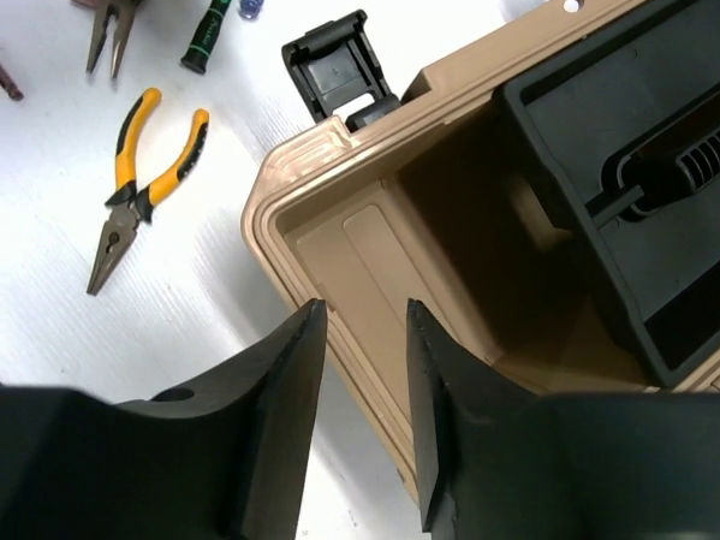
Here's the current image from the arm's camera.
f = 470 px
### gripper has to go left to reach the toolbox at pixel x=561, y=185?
no

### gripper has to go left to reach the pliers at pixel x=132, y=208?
yes

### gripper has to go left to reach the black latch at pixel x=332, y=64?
yes

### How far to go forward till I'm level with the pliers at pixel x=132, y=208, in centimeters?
17.2 cm

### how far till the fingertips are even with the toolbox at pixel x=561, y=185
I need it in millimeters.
112 mm

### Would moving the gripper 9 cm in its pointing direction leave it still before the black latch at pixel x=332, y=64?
yes

